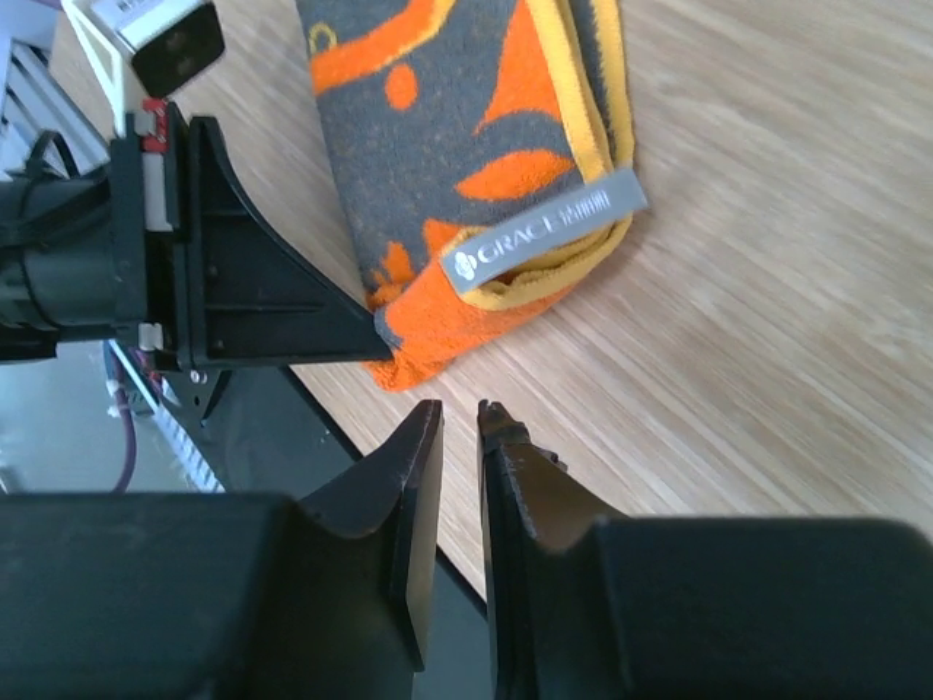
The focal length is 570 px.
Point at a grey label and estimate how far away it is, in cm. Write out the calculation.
Pixel: (607, 200)
Endpoints: (533, 209), (552, 248)
Span in pixels = √((552 - 533)² + (248 - 209)²) = 43 px
Actual span ≈ 1.4 cm
Distance from the camera = focal length × actual span / span in pixels = 570 × 1.4 / 43 = 18.6 cm
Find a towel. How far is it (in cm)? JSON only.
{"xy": [468, 110], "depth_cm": 23.5}
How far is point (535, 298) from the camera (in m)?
0.193
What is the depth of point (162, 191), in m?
0.212
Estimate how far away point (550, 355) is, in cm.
23.2
